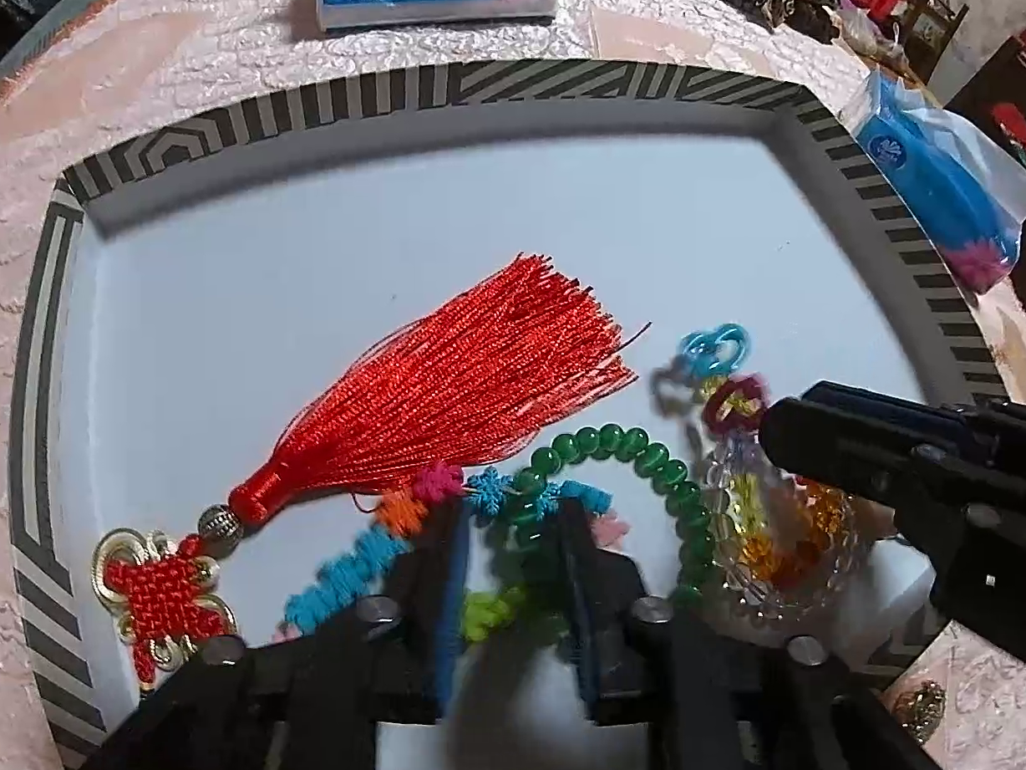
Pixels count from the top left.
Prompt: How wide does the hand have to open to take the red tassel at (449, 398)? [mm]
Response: Approx. 44 mm

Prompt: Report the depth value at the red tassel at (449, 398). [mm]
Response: Approx. 139 mm

